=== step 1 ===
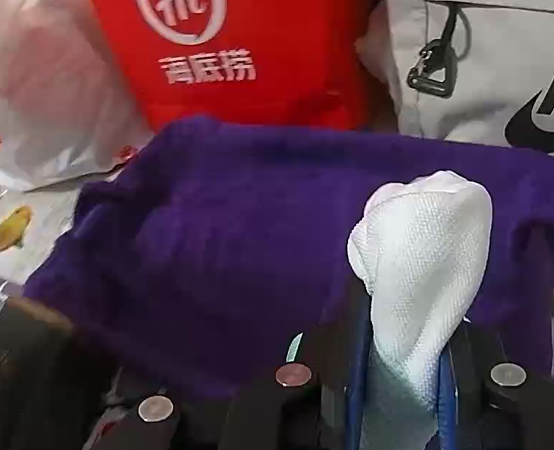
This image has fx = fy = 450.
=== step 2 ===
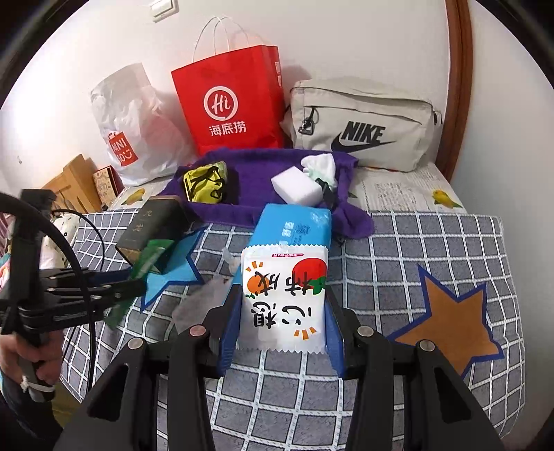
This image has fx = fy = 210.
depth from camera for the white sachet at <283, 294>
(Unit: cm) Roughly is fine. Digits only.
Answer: 11
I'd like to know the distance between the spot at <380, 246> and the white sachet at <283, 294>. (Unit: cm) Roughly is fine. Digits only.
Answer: 22
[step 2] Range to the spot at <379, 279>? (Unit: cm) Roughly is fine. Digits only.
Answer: 25
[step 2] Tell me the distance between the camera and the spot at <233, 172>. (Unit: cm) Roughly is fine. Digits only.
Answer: 46
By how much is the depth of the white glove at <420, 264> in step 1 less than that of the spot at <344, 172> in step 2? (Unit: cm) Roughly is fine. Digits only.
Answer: 27
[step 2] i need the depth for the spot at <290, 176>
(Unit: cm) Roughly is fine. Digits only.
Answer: 35
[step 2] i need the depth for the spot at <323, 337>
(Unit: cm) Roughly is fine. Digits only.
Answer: 10
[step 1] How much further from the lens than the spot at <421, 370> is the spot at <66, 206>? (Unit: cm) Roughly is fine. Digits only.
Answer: 36
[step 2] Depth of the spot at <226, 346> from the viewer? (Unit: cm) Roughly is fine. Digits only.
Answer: 8
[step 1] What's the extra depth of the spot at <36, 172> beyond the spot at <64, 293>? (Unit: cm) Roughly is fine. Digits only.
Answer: 13
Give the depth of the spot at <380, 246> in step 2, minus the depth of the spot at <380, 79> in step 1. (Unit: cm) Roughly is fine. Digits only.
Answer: -6
